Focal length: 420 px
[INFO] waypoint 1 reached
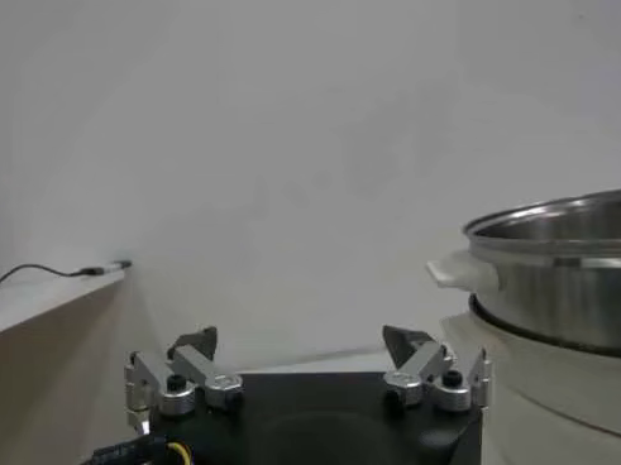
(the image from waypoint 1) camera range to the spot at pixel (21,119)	69 centimeters
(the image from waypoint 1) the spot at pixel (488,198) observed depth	68 centimeters
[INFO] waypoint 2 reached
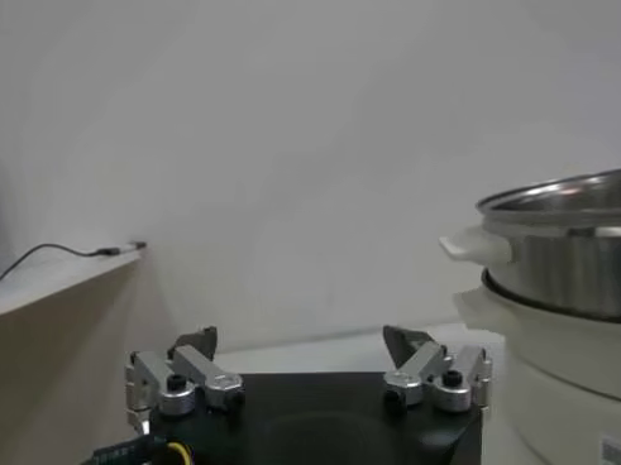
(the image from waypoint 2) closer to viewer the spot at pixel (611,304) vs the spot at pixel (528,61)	the spot at pixel (611,304)
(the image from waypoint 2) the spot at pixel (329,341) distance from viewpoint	71 centimeters
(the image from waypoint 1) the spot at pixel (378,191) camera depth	68 centimeters
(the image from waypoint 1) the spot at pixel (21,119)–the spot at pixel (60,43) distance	15 centimeters
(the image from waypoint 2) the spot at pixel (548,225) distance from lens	30 centimeters
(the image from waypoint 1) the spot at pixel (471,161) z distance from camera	67 centimeters
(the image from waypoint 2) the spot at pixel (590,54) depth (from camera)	64 centimeters
